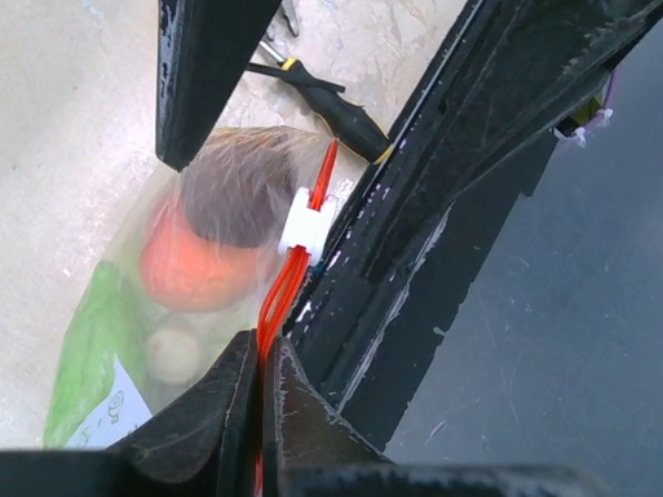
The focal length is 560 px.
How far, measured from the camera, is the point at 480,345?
46.2 cm

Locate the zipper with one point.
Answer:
(292, 278)

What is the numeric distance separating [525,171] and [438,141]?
41.8 cm

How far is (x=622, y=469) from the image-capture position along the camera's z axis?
504 millimetres

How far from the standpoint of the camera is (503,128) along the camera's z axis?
101 mm

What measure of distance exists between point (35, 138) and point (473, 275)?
13.55 inches

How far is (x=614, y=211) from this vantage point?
1.742 feet

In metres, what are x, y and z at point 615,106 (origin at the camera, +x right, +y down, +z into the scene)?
(0.267, -0.134, 0.543)

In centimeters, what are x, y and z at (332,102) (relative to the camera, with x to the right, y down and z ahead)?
(0.0, -10.8, 41.5)

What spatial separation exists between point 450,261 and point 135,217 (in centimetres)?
24.7

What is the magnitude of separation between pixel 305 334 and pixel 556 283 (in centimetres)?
23.3

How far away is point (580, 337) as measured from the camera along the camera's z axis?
50.2cm

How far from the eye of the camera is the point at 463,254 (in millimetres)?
464

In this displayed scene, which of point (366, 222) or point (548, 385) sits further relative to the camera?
point (548, 385)

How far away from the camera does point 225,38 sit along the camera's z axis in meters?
0.124

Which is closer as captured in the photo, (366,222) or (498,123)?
(498,123)

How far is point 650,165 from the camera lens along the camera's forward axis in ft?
1.816

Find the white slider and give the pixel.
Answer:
(306, 221)

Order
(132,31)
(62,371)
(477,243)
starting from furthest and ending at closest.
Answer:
(477,243) > (132,31) > (62,371)
